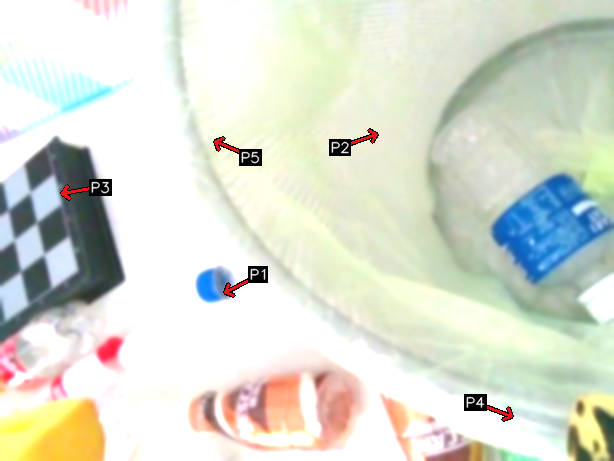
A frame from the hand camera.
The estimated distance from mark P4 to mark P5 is 0.108 m.
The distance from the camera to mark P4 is 0.101 m.
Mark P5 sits 0.153 m from the camera.
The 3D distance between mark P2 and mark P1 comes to 0.218 m.
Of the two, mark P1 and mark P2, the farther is mark P1.
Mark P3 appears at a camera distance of 0.552 m.
